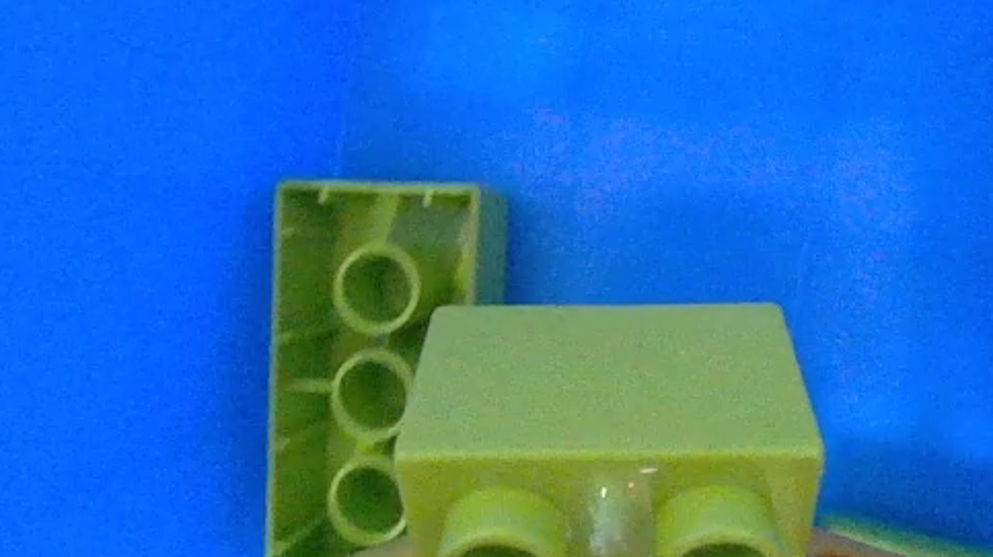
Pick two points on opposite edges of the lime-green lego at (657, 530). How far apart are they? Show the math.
Physical span ≈ 3.2 cm
Opposite edges: (412, 530), (808, 530)
Apparent span = 808 - 412 = 396 px
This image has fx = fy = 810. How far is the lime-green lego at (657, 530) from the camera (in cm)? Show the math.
Distance from the camera = focal length * physical span / apparent span = 810 * 3.2 / 396 = 6.5 cm
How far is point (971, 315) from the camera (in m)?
0.133
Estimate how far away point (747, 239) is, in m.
0.137
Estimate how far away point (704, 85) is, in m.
0.137
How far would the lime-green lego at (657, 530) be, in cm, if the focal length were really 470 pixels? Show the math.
Distance from the camera = focal length * physical span / apparent span = 470 * 3.2 / 396 = 3.8 cm
